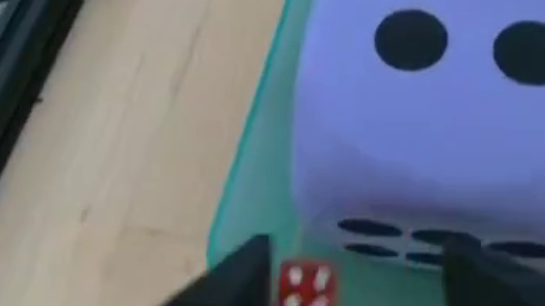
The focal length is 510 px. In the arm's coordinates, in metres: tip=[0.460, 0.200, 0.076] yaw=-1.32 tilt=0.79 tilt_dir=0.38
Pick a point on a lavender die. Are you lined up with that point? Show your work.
Lavender die: at (470, 97)
Where the gripper would land if lowered straight down: (366, 302)
Gap right in the picture ≈ 0.024 m
Gap up in the picture ≈ 0.024 m
Picture right, in the arm's axes = (cos(yaw), sin(yaw)) = (cos(-1.32), sin(-1.32)) = (0.248, -0.969)
Picture up, in the arm's axes = (-sin(yaw), cos(yaw)) = (0.969, 0.248)
Move = gap right × picture right + gap up × picture up = 0.024 × (0.248, -0.969) + 0.024 × (0.969, 0.248) = (0.029, -0.017) m
Target = tip + move = (0.460, 0.200) + (0.029, -0.017) = (0.489, 0.183) m
Distance to move = √(0.029² + (-0.017)²) = 0.034 m
Lined up (within 0.02 m)? 0.034 ≥ 0.02, so no
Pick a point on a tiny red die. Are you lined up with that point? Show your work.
Tiny red die: at (306, 289)
Where the gripper would land if lowered straight down: (366, 302)
Gap right in the picture ≈ -0.014 m
Gap up in the picture ≈ -0.005 m (measured in the arm's xy plane; from this camera angle, the point appears above the landing spot)
Picture right, in the arm's axes = (cos(yaw), sin(yaw)) = (cos(-1.32), sin(-1.32)) = (0.248, -0.969)
Picture up, in the arm's axes = (-sin(yaw), cos(yaw)) = (0.969, 0.248)
Move = gap right × picture right + gap up × picture up = -0.014 × (0.248, -0.969) + (-0.005) × (0.969, 0.248) = (-0.008, 0.012) m
Target = tip + move = (0.460, 0.200) + (-0.008, 0.012) = (0.452, 0.212) m
Distance to move = √((-0.008)² + 0.012²) = 0.014 m
Lined up (within 0.02 m)? 0.014 < 0.02, so yes
